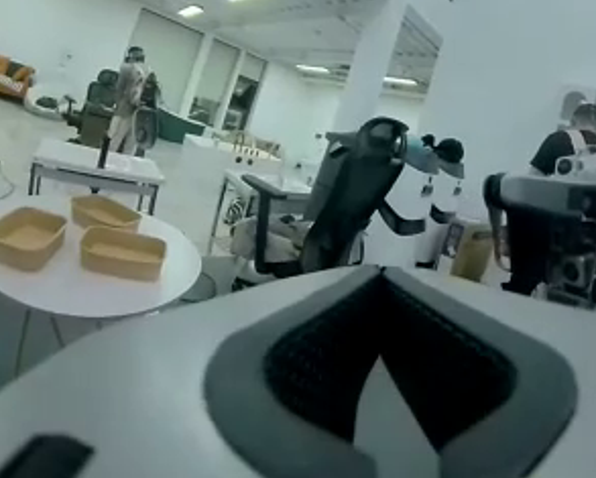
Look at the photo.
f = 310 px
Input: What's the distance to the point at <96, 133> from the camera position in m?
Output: 3.27 m.
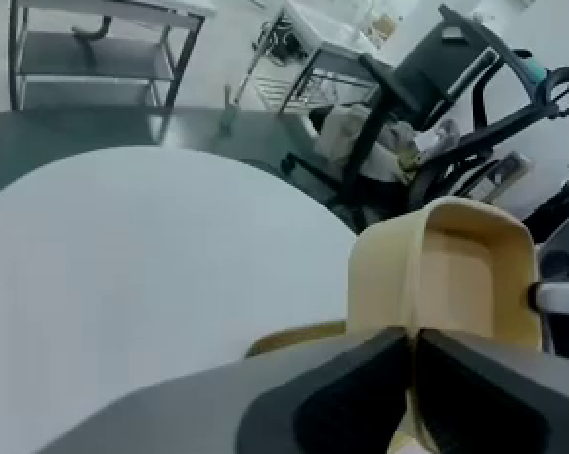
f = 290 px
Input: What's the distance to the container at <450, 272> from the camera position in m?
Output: 0.16 m.
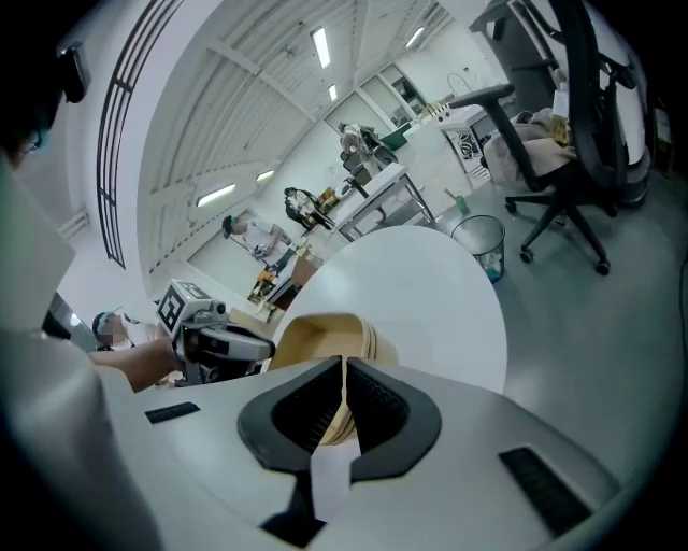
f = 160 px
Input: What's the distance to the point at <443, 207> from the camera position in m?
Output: 1.64 m.
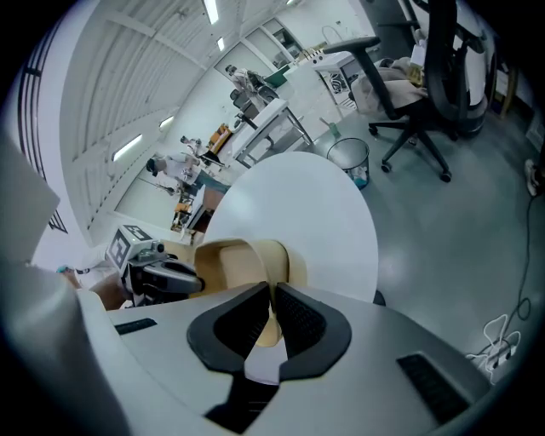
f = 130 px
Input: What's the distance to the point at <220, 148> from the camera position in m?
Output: 5.03 m.
